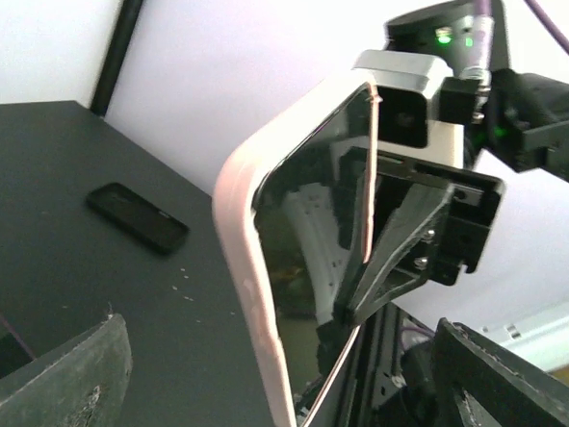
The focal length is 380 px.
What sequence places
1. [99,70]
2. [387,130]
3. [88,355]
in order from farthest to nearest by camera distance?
1. [99,70]
2. [387,130]
3. [88,355]

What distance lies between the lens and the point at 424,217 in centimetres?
19.0

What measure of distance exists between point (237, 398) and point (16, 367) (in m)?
0.22

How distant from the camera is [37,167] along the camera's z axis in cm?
54.9

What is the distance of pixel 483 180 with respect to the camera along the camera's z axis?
0.20m

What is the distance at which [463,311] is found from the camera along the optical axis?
29.49 inches

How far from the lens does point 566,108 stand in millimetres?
248

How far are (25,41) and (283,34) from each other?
0.43m

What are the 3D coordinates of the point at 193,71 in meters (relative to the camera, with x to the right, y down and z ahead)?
(-0.181, -0.282, 0.745)

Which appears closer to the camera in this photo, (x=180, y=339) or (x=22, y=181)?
(x=180, y=339)

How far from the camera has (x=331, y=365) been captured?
18.4cm

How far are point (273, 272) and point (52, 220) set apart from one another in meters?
0.49

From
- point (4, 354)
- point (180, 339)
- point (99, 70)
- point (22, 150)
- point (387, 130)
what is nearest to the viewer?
point (387, 130)

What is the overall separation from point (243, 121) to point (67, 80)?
35.3 cm

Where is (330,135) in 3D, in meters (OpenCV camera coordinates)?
(0.013, -0.022, 0.106)

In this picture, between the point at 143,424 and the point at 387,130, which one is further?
the point at 143,424

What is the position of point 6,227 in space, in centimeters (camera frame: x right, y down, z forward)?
(-33.1, 1.7, 44.1)

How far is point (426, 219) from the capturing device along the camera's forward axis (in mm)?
189

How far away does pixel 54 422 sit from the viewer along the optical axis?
0.218 feet

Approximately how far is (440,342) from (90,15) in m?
0.82

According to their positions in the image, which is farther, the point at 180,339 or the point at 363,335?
the point at 363,335

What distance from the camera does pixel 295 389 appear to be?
0.467ft

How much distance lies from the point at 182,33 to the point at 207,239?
41.4 cm
